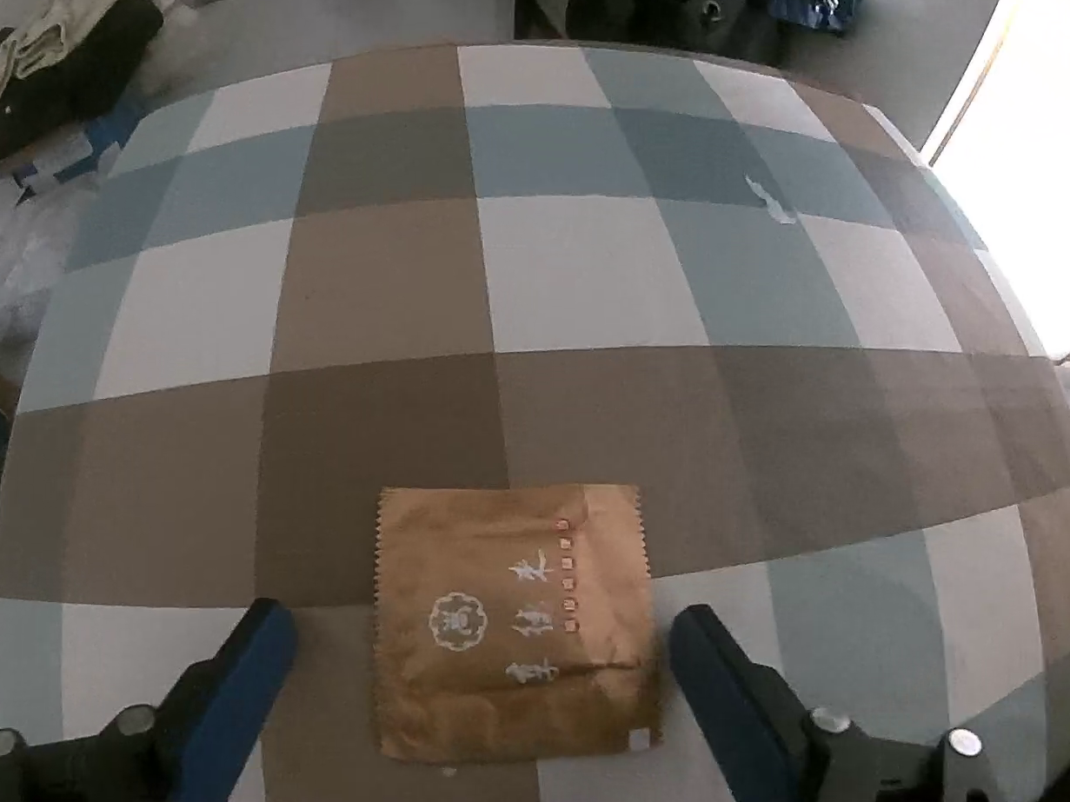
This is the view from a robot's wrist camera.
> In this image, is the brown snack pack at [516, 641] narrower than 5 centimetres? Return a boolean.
False
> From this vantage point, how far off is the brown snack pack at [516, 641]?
11.1 centimetres
